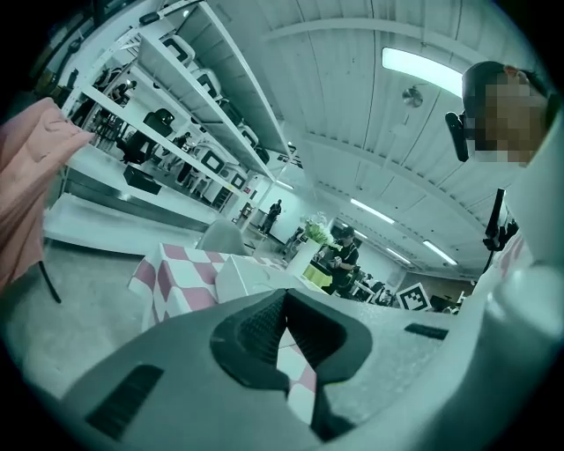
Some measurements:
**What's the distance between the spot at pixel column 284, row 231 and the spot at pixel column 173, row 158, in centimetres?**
Straight line: 509.1 centimetres.

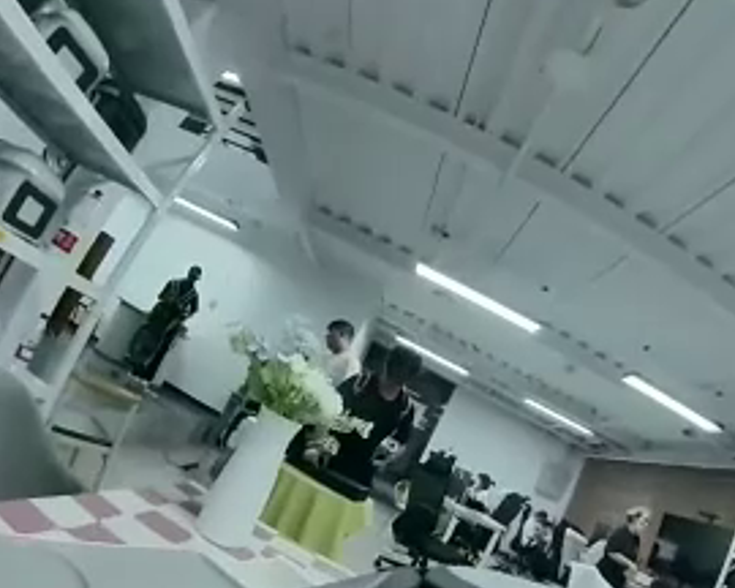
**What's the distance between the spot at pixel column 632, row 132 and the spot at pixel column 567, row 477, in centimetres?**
Straight line: 424.7 centimetres.

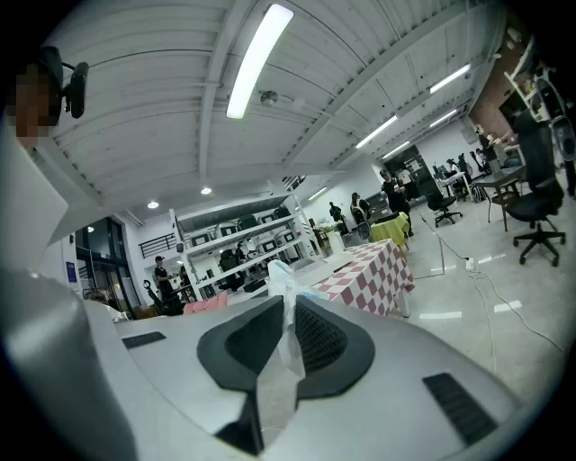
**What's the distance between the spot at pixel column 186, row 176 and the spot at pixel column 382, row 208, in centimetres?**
Straight line: 563.4 centimetres.

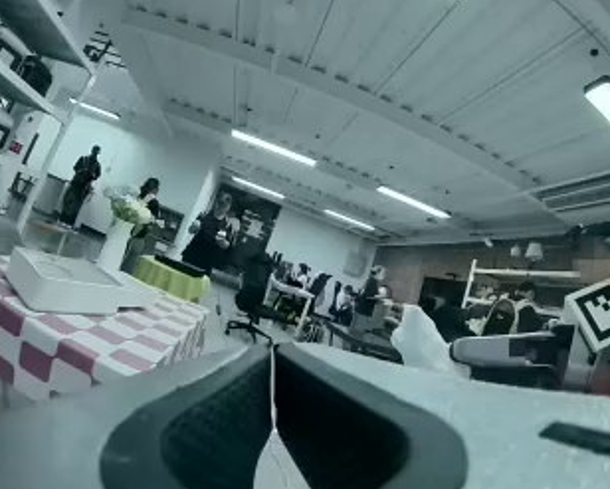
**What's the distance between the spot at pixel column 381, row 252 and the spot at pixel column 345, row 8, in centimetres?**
Straight line: 472.5 centimetres.

